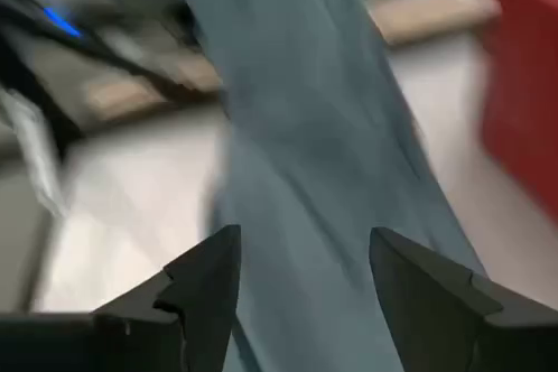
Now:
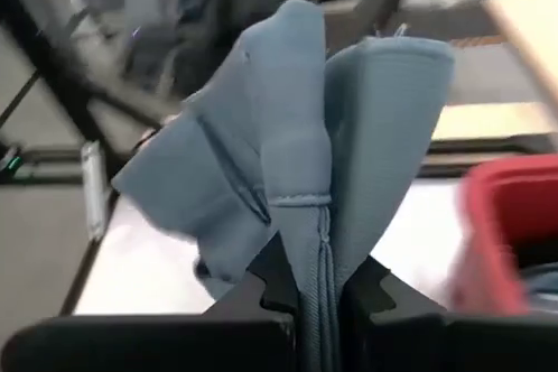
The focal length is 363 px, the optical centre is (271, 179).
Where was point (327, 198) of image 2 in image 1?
moved
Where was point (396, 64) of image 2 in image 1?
moved
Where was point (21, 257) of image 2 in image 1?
out of view
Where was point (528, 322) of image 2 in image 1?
on the gripper
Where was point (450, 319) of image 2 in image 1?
on the gripper
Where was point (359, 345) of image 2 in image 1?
on the gripper
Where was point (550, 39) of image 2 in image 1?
out of view
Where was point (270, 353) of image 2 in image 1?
on the gripper
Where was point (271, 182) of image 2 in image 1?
moved
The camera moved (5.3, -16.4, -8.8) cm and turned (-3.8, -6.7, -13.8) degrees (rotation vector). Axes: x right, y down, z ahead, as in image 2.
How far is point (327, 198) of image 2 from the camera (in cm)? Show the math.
In image 1: it moved, so can't triangulate
Estimated depth ≈ 8.1 cm
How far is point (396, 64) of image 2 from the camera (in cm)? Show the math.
In image 1: it moved, so can't triangulate
Estimated depth ≈ 7.6 cm
